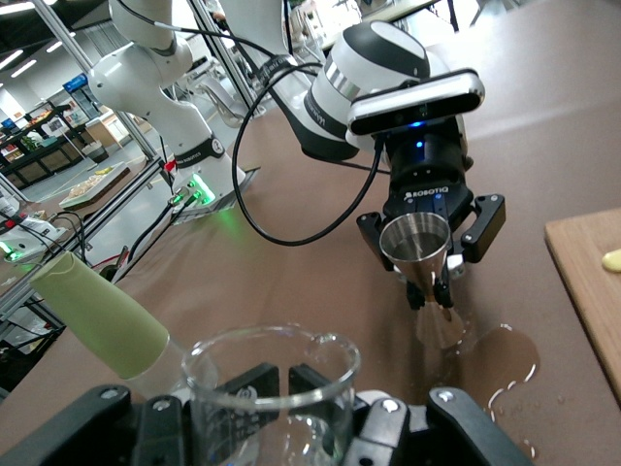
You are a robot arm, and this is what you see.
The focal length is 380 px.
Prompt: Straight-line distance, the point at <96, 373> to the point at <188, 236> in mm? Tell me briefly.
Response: My estimate is 363 millimeters.

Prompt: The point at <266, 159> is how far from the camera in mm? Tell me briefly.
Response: It's about 1081 millimeters away.

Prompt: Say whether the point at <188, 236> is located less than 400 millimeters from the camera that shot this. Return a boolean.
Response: false

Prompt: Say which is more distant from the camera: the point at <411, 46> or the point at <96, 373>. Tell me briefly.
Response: The point at <96, 373>, it's more distant.

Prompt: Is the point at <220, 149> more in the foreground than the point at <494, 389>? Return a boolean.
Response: false

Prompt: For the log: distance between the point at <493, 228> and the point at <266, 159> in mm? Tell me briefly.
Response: 888 millimeters

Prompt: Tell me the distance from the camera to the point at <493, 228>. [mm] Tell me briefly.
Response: It's roughly 258 millimeters from the lens.

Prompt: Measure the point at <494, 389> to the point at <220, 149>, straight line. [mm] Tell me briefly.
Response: It's about 812 millimeters.

